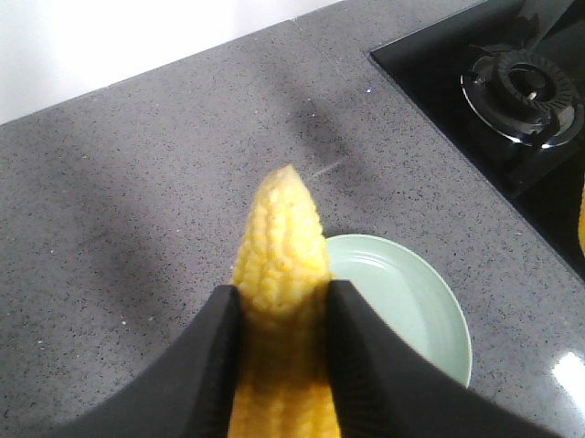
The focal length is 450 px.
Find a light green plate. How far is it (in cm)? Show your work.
Location: (403, 287)
Edge pixels: (344, 236), (471, 352)
Size in pixels = √((471 − 344)² + (352 − 236)²) = 172 px
Physical size ≈ 15.8 cm
Distance = focal length × physical size ÷ size in pixels = 450 × 15.8 ÷ 172 = 41.3 cm
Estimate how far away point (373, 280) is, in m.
0.447
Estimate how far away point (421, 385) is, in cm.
7.1
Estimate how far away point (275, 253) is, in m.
0.114
